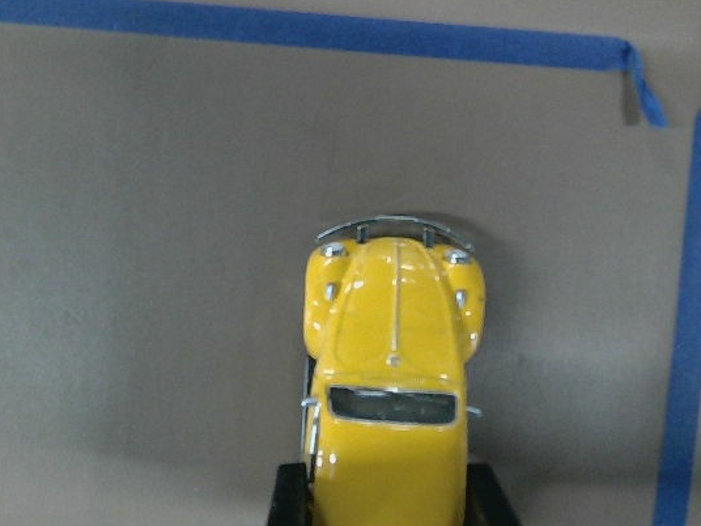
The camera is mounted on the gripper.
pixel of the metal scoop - Not in this picture
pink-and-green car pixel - Not in view
